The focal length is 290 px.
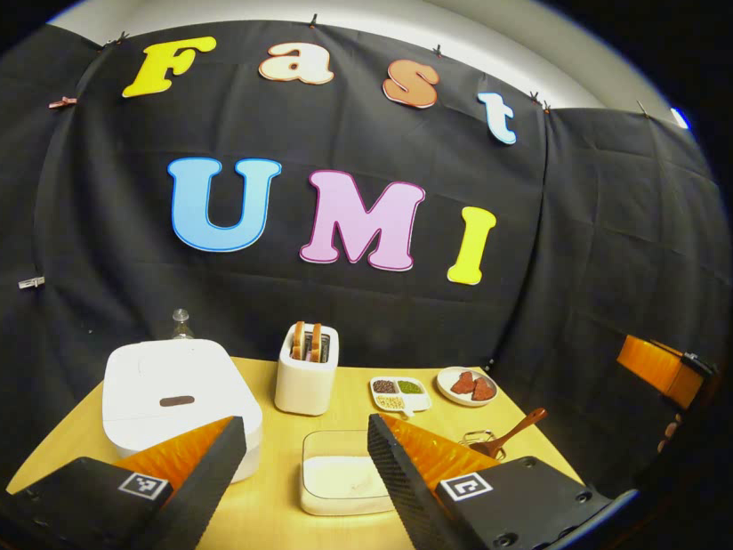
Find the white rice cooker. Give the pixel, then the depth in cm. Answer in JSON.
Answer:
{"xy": [173, 396], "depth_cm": 31.0}

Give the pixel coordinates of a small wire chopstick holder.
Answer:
[481,443]

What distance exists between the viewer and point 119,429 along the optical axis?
7.83 inches

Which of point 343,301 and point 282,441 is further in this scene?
point 343,301

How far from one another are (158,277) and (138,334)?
0.250m

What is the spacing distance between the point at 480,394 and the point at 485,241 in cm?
56.7

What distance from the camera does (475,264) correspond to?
96.2cm

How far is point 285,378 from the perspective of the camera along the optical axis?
54.2 cm

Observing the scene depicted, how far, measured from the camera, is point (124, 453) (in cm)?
17.7

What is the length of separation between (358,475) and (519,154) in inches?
47.61

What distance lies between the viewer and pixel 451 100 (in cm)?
80.7

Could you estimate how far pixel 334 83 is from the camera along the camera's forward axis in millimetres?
704

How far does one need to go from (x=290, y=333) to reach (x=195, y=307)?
339 mm

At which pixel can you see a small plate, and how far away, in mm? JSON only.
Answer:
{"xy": [466, 384], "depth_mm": 776}

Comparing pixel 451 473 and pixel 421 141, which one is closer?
pixel 451 473

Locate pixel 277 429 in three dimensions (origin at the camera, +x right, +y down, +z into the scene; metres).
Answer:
(-0.172, 0.377, 0.505)

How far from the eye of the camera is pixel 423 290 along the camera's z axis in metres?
0.937

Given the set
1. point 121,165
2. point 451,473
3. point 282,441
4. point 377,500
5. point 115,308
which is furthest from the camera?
point 115,308

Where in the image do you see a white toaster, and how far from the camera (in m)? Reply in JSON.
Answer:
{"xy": [308, 369], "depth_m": 0.532}

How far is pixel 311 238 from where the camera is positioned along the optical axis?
31.80 inches

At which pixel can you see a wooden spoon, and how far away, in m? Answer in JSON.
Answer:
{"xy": [516, 432], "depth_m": 0.406}

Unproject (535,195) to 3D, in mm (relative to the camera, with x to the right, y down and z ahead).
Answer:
(687, -355, 944)
